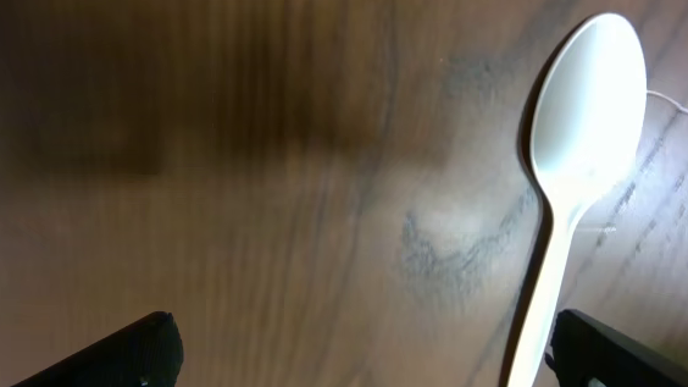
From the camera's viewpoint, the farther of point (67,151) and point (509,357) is point (509,357).
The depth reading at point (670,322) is 0.16 m.
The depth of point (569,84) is 0.13 m.
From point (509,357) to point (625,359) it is 0.12 m.
